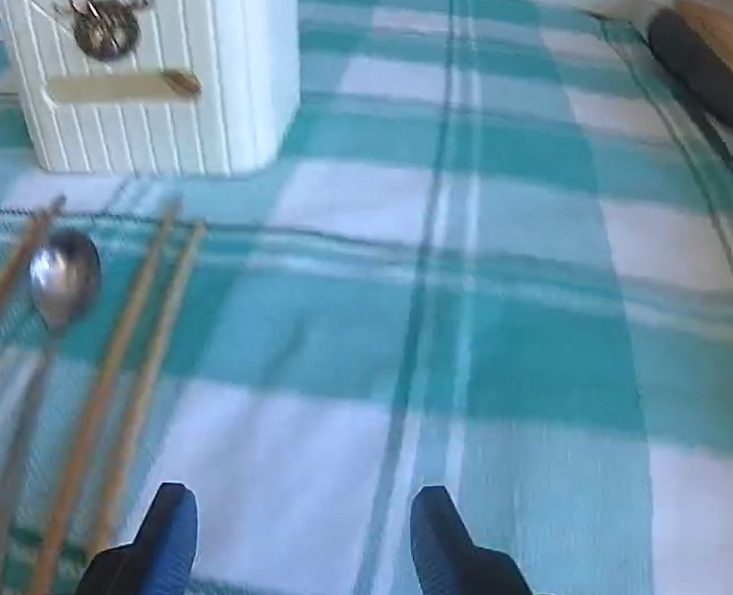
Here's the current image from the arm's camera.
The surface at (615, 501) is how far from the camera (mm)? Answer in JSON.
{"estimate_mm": 186}

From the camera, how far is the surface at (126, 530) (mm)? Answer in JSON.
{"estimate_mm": 169}

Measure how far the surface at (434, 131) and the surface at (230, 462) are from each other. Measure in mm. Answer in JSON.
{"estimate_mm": 259}

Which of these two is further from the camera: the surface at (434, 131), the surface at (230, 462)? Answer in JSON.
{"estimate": "surface at (434, 131)"}

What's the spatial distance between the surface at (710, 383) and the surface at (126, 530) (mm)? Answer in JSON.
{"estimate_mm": 240}

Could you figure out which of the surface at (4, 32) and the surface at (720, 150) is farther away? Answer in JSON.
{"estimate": "surface at (720, 150)"}

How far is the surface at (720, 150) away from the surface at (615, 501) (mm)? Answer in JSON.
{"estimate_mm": 314}

